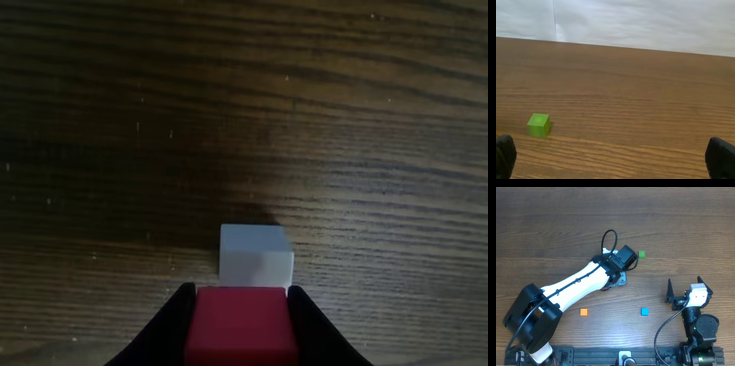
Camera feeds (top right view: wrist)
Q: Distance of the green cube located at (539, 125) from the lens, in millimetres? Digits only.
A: 304
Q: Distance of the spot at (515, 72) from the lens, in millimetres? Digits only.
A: 466
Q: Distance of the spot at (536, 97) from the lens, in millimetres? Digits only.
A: 395
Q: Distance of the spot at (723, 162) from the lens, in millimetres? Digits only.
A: 85
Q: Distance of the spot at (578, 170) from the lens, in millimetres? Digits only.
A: 270
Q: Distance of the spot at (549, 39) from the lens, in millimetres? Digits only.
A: 633
